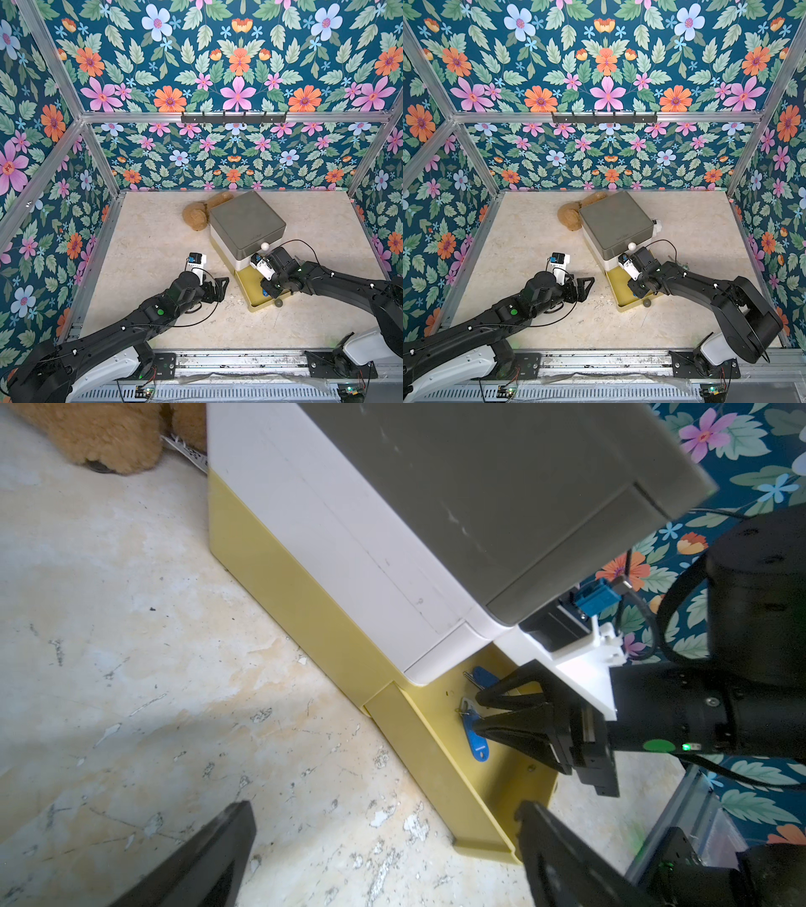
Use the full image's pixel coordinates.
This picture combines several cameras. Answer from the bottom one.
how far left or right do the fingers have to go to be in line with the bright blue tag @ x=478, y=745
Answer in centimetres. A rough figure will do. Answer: It's 9 cm to the right.
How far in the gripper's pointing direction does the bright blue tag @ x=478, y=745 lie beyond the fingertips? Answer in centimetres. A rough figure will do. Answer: Roughly 14 cm ahead of the tips.
